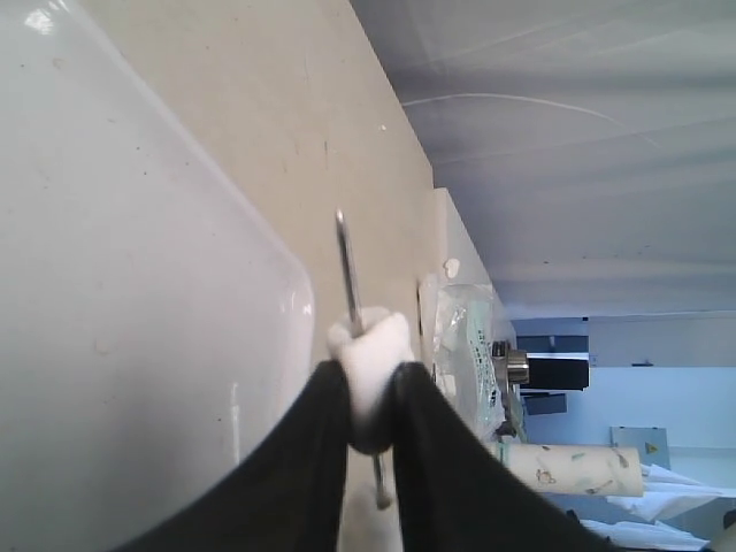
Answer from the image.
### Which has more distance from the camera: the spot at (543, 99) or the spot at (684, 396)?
The spot at (684, 396) is further.

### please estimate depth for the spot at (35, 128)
The depth is 18.2 centimeters.

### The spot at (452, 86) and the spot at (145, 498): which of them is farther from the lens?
The spot at (452, 86) is more distant.

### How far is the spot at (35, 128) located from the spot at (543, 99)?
80.0 centimeters

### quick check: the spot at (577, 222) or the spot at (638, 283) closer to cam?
The spot at (577, 222) is in front.

